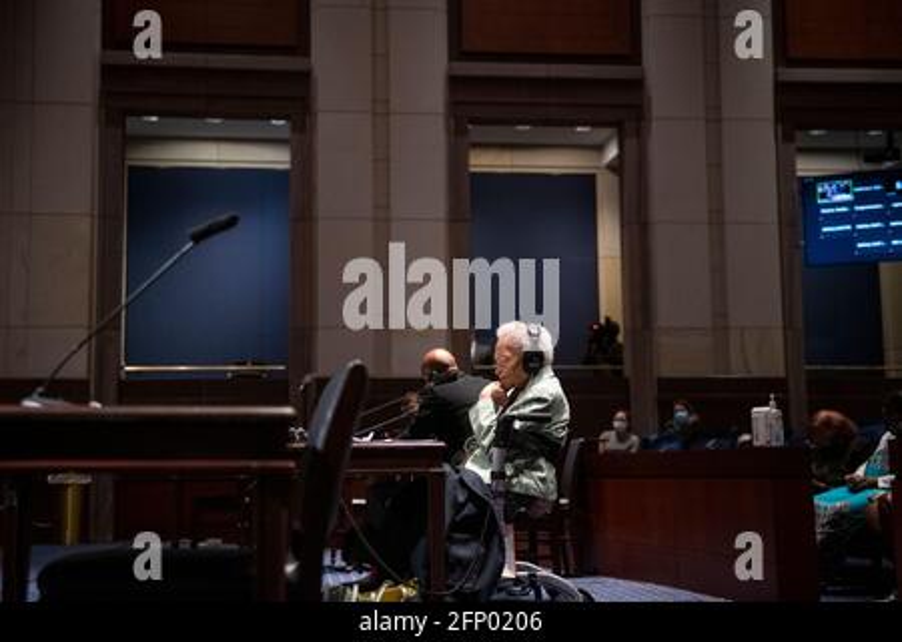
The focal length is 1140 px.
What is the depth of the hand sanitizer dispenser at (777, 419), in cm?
571.9
